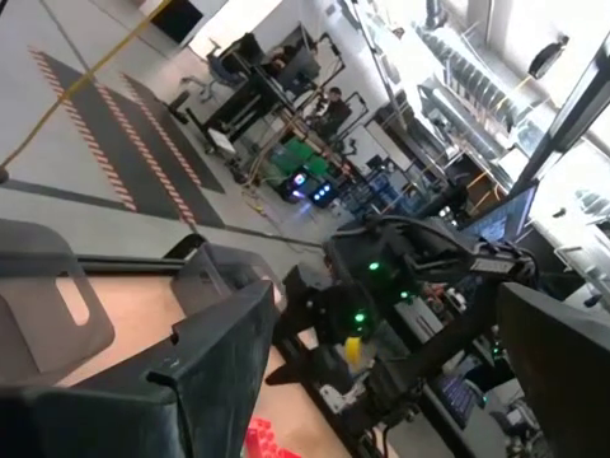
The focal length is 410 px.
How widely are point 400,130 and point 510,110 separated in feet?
4.678

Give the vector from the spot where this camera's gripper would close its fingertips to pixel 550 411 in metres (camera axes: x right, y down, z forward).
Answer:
(0.028, 0.017, -0.031)

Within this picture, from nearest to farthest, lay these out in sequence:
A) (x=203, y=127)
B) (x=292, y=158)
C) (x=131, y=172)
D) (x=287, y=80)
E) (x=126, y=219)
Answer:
(x=126, y=219) → (x=131, y=172) → (x=287, y=80) → (x=203, y=127) → (x=292, y=158)

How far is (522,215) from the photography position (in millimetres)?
1400

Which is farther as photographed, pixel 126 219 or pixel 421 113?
pixel 421 113

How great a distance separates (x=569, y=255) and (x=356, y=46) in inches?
145.34

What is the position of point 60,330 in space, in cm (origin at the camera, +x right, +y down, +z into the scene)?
(-22.4, 9.3, 40.0)

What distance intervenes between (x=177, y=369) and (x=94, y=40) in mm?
4789

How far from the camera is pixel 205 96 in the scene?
17.037 ft

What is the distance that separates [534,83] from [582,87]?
83.26 inches

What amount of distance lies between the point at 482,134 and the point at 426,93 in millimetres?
889

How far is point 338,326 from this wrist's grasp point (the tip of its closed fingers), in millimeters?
350

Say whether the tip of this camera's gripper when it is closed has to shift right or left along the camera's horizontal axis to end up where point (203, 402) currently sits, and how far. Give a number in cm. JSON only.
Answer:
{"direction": "left", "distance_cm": 3.8}

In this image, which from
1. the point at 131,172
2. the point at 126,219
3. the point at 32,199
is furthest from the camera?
the point at 131,172

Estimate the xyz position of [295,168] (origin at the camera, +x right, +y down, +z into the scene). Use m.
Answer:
(-0.106, -0.759, 5.238)

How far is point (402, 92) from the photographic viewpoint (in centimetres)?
523.8

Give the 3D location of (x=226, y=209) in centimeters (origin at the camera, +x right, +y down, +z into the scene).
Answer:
(-69.0, -17.7, 379.4)

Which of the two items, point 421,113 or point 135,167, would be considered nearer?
point 135,167

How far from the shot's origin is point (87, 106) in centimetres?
304.7

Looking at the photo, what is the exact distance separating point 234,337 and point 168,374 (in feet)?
0.069

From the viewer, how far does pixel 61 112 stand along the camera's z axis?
2712mm

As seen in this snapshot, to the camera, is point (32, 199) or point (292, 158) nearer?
point (32, 199)

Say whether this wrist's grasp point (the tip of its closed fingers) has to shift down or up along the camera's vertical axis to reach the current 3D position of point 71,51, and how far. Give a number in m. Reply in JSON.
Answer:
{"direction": "up", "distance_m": 1.456}

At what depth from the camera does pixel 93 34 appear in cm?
414.6

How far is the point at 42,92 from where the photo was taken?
2.713 m

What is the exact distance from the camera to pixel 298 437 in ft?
2.087

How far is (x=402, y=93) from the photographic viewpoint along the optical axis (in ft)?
17.186
